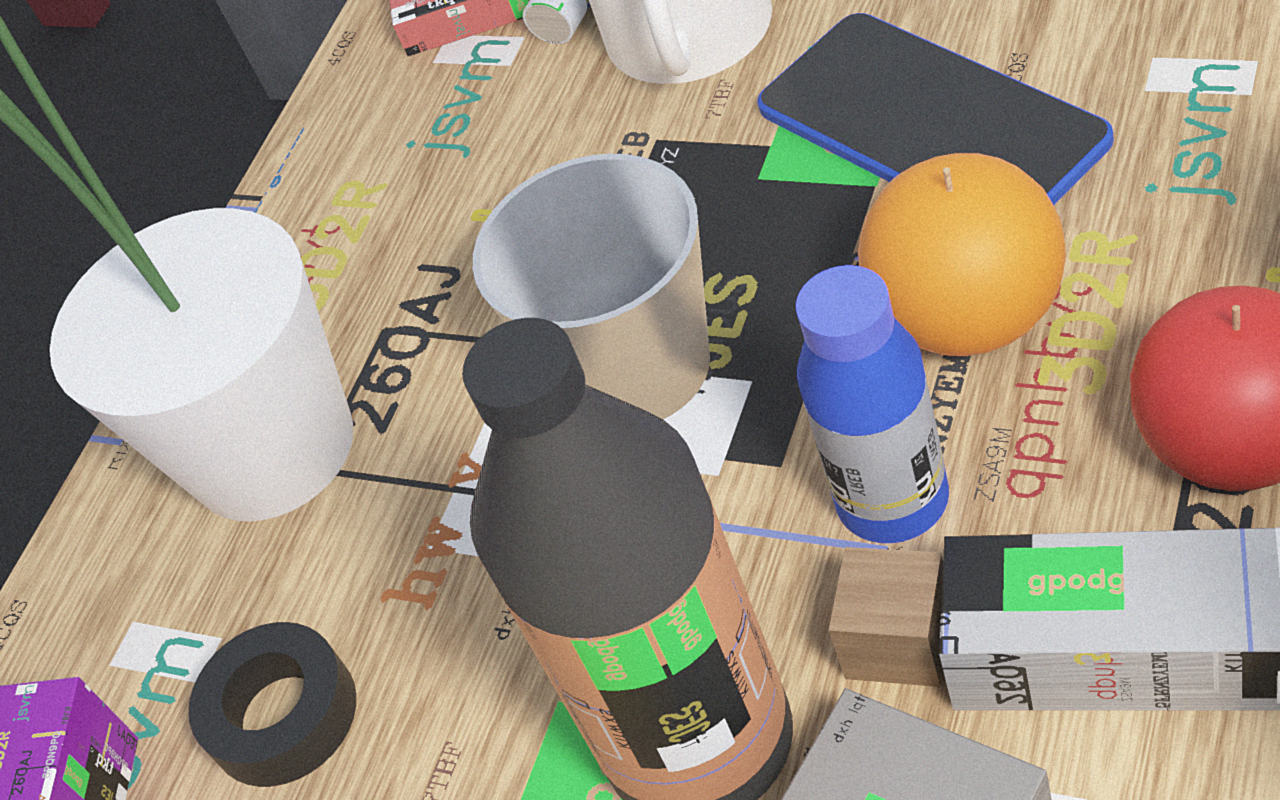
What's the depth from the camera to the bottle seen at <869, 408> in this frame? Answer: approx. 60.5 centimeters
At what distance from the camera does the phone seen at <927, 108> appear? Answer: approx. 78.5 centimeters
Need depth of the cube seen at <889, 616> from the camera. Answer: approx. 60.8 centimeters
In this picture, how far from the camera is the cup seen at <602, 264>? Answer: approx. 74.5 centimeters
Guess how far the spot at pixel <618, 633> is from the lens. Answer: approx. 52.1 centimeters
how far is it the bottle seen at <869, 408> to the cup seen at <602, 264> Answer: approx. 17.6 centimeters
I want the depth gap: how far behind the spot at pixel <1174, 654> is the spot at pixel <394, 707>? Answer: approx. 10.6 centimeters
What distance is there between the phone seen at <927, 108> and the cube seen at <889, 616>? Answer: approx. 26.7 centimeters
